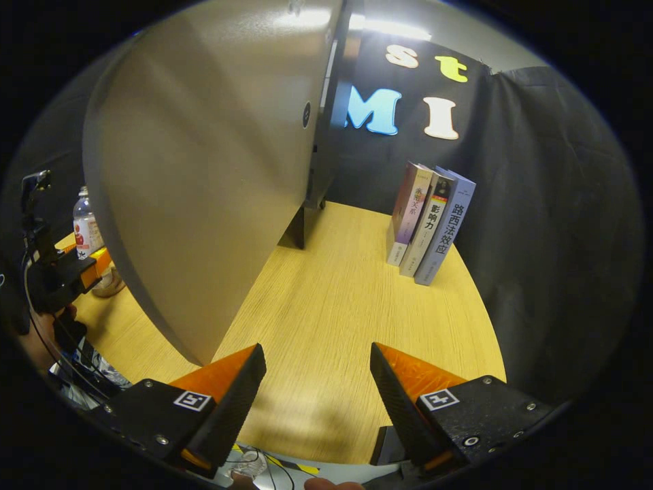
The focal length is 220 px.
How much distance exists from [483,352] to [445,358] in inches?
3.82

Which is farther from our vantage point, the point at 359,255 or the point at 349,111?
the point at 349,111

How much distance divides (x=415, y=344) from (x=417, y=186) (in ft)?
1.015

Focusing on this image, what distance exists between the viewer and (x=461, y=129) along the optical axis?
2.325ft

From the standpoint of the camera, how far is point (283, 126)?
0.185 m

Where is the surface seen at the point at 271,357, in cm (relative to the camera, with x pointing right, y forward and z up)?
(-7.1, 24.3, -16.7)

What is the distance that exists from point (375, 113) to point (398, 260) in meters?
0.785

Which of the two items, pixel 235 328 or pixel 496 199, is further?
pixel 496 199

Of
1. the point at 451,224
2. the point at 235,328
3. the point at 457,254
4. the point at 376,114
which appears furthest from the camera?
the point at 376,114

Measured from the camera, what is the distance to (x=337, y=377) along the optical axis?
0.232 meters

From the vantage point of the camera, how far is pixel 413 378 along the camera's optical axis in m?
0.087

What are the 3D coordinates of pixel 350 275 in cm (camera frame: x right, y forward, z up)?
(4.7, 41.7, -6.8)

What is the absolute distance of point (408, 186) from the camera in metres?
0.418

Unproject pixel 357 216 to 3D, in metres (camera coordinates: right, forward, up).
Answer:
(0.095, 0.659, 0.098)

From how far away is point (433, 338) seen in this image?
30.1cm

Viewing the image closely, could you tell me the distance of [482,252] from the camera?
2.255 ft

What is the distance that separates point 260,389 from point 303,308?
16.0 cm

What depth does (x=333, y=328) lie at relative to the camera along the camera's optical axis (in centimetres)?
30.4

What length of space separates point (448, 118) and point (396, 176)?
441mm

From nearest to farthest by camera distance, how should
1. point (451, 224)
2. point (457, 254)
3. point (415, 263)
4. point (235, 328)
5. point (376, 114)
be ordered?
point (235, 328) → point (451, 224) → point (415, 263) → point (457, 254) → point (376, 114)

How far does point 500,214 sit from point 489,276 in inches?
10.51

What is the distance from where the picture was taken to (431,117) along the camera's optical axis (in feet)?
2.411
